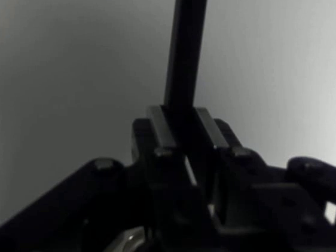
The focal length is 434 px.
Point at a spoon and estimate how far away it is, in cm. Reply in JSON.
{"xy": [187, 36], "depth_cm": 15.7}
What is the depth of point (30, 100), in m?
0.316
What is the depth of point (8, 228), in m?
0.096
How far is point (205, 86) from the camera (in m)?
0.290
